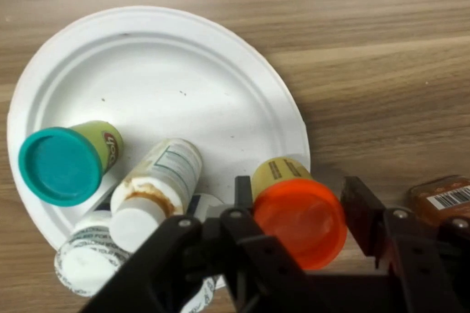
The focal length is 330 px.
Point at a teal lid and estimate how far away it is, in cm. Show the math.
Pixel: (60, 165)
Edges: (36, 132), (85, 200)
Size in the image = √((85 − 36)² + (200 − 132)²) = 84 px
Actual size ≈ 5.0 cm
Depth = focal length × actual size / size in the image = 330 × 5.0 / 84 = 19.6 cm
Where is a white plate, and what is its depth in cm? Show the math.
Pixel: (143, 68)
Edges: (8, 148), (279, 77)
Size in the image = √((279 − 8)² + (148 − 77)²) = 280 px
Actual size ≈ 20.1 cm
Depth = focal length × actual size / size in the image = 330 × 20.1 / 280 = 23.7 cm
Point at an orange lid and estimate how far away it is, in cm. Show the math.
Pixel: (299, 215)
Edges: (271, 186), (339, 251)
Size in the image = √((339 − 271)² + (251 − 186)²) = 94 px
Actual size ≈ 4.6 cm
Depth = focal length × actual size / size in the image = 330 × 4.6 / 94 = 16.1 cm
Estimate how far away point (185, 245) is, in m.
0.107
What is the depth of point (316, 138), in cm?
24.7
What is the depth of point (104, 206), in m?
0.215
